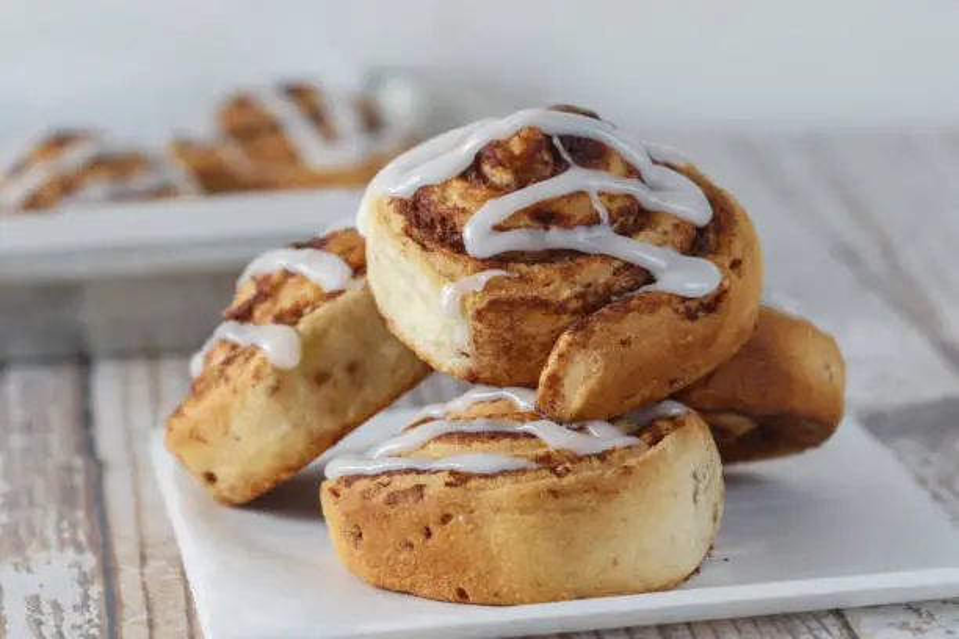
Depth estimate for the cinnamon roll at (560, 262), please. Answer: About 50.7 cm
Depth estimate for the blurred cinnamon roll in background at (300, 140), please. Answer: About 84.3 cm
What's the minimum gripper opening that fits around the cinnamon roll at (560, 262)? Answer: About 7.9 cm
